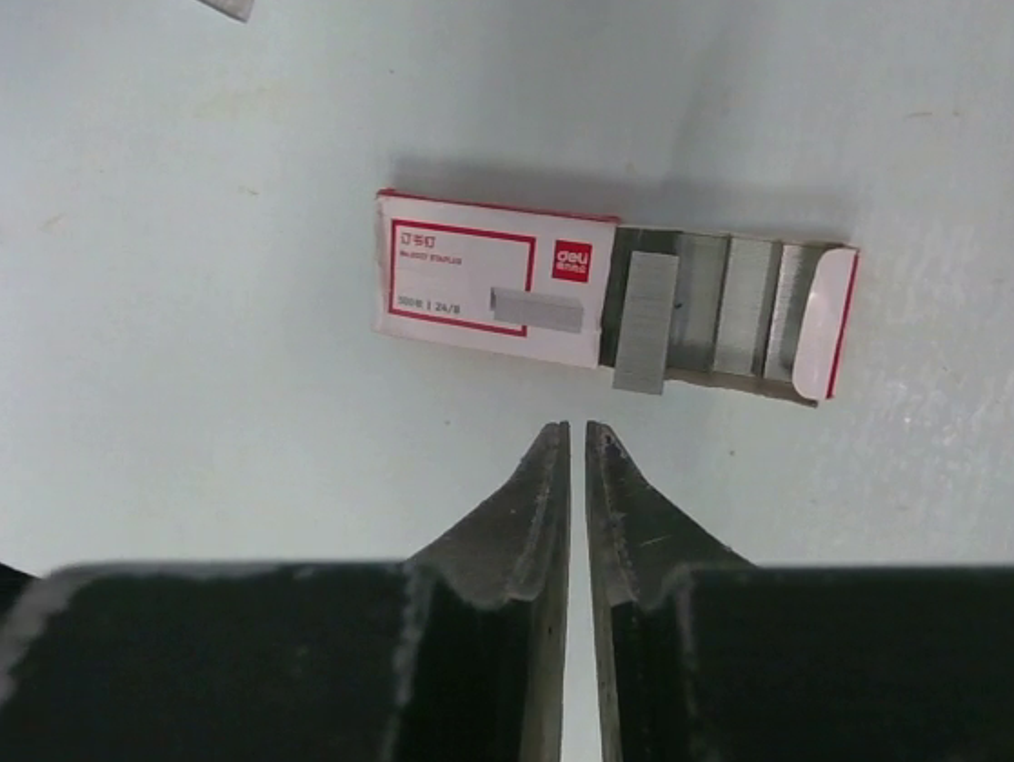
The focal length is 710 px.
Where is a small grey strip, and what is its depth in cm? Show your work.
Location: (649, 300)
Endpoints: (637, 390), (656, 253)
Apparent span = √((656 − 637)² + (390 − 253)²) = 138 px
Actual span ≈ 3.5 cm
Depth = focal length × actual span ÷ apparent span = 710 × 3.5 ÷ 138 = 18.0 cm
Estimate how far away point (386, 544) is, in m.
0.23
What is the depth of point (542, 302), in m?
0.18
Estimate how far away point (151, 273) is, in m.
0.23
